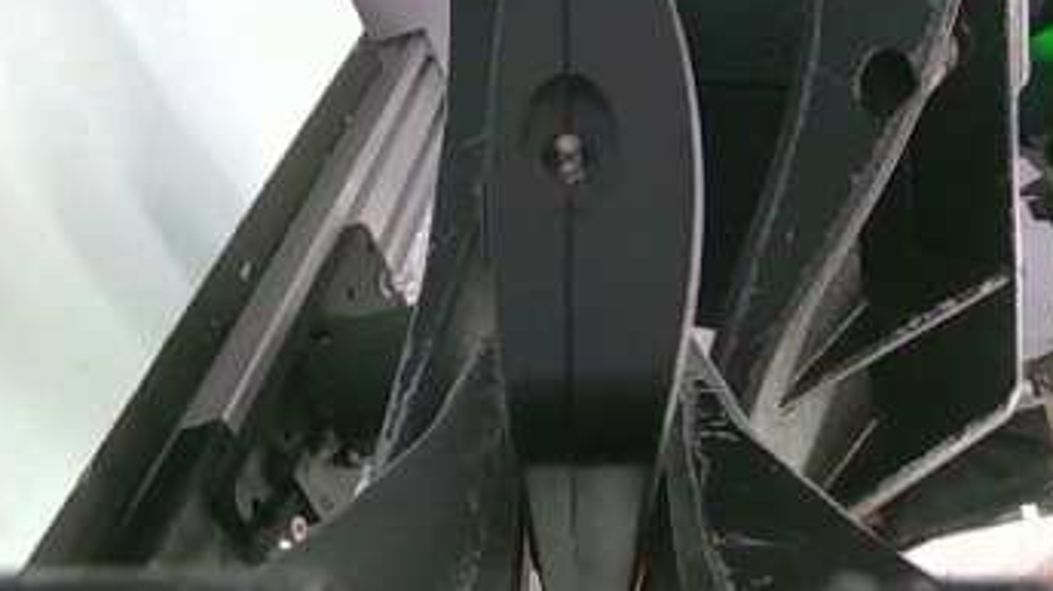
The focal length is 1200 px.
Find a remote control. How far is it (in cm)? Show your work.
Position in the image: (592, 191)
Edges: (497, 304), (693, 304)
Apparent size = 693 - 497 = 196 px
True size ≈ 1.5 cm
Distance from the camera = focal length * true size / apparent size = 1200 * 1.5 / 196 = 9.2 cm
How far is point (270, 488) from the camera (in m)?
0.467
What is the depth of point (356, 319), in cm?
53.9
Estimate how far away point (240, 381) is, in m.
0.479
